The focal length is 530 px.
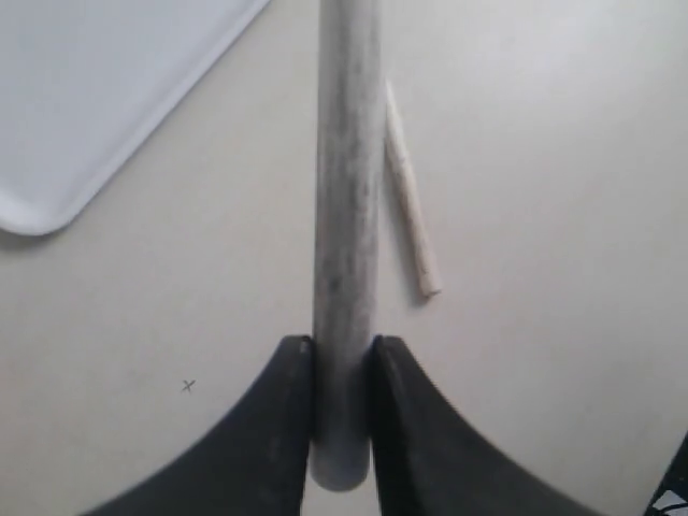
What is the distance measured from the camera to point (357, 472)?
0.113m

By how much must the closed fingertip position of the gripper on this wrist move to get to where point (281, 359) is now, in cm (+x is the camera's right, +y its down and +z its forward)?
(-1.3, -0.8, -1.7)

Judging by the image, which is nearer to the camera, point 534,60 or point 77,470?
point 77,470

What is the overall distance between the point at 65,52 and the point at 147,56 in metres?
0.049

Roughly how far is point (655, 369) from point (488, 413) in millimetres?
136

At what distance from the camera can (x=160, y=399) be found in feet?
1.072

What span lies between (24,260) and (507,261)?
12.46 inches

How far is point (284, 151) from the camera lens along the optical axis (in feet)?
1.177

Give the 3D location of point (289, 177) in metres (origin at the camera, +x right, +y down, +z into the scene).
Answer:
(-0.035, -0.038, 0.358)

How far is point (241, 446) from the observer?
7.4 centimetres

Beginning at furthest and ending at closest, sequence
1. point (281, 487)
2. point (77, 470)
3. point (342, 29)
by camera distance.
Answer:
point (77, 470) > point (342, 29) > point (281, 487)

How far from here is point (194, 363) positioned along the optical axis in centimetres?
33.3

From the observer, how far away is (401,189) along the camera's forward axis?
372 millimetres

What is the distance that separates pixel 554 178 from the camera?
0.398 meters

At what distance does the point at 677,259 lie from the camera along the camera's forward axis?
0.411 meters

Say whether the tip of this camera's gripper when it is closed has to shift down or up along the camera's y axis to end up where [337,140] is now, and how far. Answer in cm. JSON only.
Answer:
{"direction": "up", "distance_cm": 5.0}

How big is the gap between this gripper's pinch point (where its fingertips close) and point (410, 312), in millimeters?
250

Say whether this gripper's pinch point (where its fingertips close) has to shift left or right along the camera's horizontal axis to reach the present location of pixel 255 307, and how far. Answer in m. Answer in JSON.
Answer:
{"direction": "left", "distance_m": 0.058}

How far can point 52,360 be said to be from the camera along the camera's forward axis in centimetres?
31.8

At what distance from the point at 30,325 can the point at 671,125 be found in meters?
0.480

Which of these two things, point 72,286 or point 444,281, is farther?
point 444,281

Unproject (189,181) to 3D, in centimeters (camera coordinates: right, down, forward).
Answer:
(-9.9, -3.4, 34.4)

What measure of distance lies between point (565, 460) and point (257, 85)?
33.6cm

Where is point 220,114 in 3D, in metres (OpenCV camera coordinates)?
(-0.081, -0.080, 0.353)

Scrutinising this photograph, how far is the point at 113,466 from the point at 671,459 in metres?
0.385

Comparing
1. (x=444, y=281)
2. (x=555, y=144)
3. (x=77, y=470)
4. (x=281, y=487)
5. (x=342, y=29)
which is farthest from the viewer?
(x=555, y=144)
